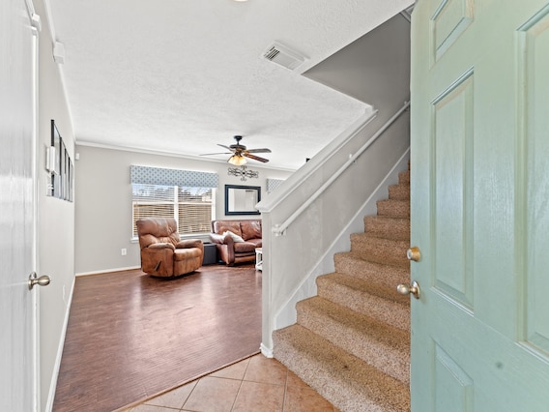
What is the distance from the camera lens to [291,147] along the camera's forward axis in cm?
545

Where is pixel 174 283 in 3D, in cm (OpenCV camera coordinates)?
(-156, 121, 406)

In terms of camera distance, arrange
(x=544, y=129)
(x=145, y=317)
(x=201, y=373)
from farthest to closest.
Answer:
(x=145, y=317) > (x=201, y=373) > (x=544, y=129)

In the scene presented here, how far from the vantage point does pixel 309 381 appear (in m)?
1.67

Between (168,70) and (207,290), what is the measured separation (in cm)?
279

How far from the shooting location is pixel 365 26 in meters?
1.77

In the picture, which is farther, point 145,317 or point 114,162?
point 114,162

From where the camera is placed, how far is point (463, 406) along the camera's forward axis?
683 millimetres

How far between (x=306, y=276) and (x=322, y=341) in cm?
50

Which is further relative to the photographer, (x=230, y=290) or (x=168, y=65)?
(x=230, y=290)

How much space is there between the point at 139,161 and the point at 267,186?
3.42 metres

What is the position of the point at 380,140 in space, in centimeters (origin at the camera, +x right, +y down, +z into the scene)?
(110, -68, 281)

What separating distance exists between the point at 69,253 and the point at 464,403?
367 centimetres

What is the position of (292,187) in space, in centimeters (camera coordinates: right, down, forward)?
(13, -14, 205)

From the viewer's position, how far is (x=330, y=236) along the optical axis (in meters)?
2.33

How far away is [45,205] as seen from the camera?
1.47 m

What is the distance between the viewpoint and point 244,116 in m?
3.54

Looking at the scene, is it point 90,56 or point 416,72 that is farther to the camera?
point 90,56

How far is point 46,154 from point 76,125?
9.11ft

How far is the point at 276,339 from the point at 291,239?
2.43 ft

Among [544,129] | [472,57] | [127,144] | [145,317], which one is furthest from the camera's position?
[127,144]

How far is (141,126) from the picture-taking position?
12.4ft

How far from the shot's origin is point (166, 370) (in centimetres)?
185
